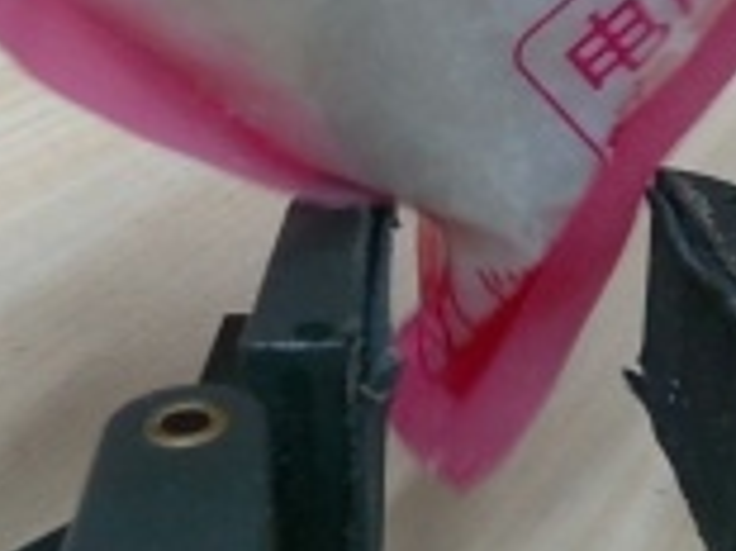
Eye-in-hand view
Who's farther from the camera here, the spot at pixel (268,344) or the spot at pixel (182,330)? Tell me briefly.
Probably the spot at pixel (182,330).
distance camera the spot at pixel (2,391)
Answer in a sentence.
I'd say 13.2 centimeters.
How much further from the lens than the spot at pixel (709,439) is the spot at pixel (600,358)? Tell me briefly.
6.4 centimeters.
